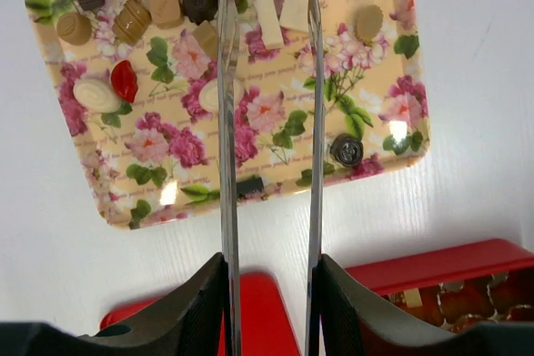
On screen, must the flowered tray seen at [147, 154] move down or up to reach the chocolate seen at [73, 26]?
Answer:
up
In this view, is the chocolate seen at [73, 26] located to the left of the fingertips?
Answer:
yes
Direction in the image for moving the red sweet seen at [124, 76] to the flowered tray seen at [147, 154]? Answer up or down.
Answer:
down
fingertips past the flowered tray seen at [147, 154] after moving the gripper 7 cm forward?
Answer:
no
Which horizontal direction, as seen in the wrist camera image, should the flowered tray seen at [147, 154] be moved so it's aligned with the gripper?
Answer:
right
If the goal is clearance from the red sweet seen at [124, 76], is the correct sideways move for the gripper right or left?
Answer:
right
